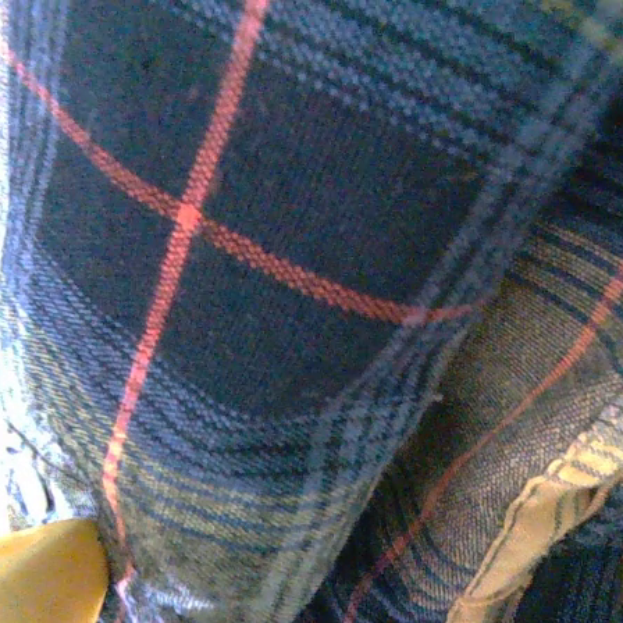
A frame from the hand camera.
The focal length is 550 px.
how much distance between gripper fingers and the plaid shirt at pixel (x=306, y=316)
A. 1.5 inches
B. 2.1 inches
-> B
